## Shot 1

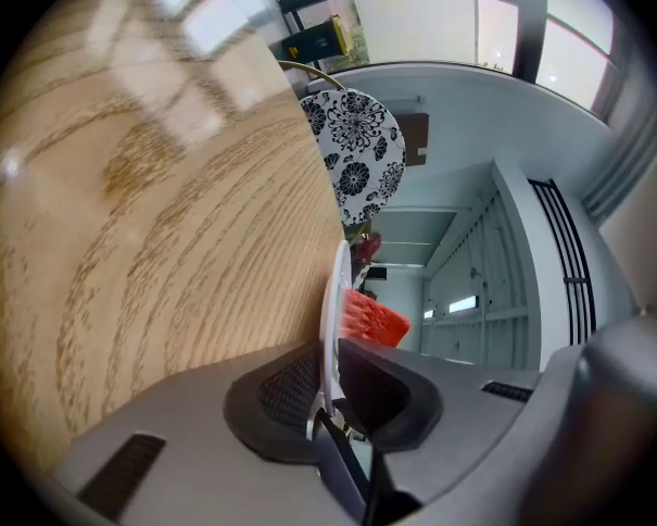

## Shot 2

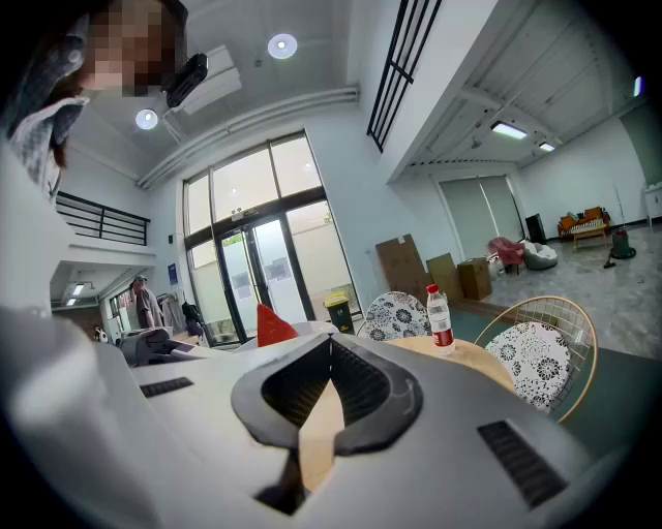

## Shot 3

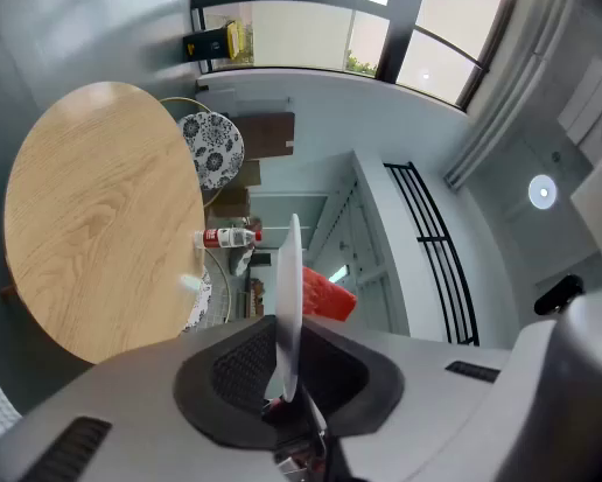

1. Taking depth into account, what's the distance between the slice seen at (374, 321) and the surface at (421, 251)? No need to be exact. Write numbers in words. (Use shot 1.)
Fourteen feet
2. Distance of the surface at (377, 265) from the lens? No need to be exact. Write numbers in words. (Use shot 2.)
Eight feet
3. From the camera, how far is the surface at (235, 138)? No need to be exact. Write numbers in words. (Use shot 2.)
Nine feet
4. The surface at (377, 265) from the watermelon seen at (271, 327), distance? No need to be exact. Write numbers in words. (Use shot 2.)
Eight feet
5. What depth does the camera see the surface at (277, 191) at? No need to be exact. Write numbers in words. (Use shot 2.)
Ten feet
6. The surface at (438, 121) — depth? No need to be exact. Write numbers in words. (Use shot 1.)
Four feet
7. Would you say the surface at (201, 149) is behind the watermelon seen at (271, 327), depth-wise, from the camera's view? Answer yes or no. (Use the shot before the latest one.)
Yes
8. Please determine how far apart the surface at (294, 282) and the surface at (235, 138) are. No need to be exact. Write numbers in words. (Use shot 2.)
Eleven feet
